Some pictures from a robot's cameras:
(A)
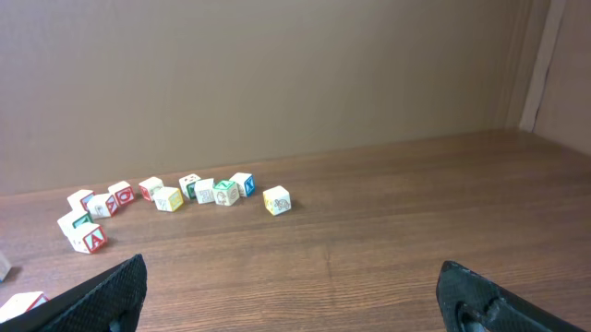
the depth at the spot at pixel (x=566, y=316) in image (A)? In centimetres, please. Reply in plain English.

Approximately 26.4 centimeters.

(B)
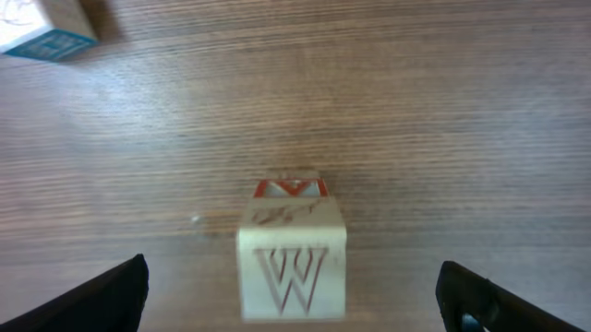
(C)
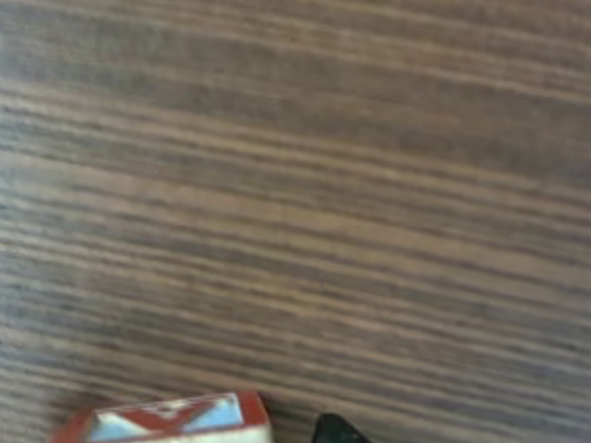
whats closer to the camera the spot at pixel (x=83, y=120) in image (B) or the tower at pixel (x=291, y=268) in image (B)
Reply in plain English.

The tower at pixel (x=291, y=268) in image (B) is nearer.

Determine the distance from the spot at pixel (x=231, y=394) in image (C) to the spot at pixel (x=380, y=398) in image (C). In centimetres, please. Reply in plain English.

Straight line: 2.5 centimeters.

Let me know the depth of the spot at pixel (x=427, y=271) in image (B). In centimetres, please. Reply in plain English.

About 18.4 centimeters.

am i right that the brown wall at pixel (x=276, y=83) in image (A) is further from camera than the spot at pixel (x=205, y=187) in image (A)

yes

